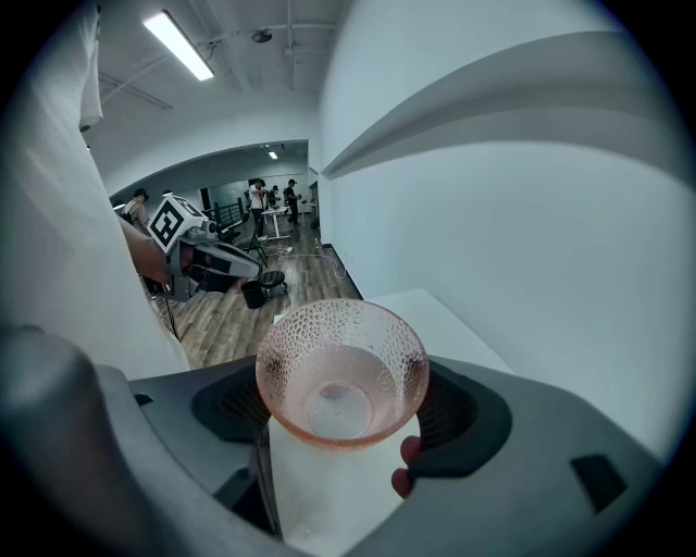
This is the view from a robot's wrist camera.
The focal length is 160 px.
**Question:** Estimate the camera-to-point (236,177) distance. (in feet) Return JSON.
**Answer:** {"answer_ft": 12.4}

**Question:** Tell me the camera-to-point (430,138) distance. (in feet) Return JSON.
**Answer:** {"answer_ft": 1.7}

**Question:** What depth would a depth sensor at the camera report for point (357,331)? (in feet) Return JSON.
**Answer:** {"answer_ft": 0.3}

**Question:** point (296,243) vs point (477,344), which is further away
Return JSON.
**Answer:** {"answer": "point (296,243)"}

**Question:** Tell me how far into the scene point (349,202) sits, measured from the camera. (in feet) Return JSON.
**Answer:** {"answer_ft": 6.0}

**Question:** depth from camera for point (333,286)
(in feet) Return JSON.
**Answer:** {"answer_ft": 7.2}

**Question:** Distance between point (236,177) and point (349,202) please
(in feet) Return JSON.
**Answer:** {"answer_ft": 13.8}

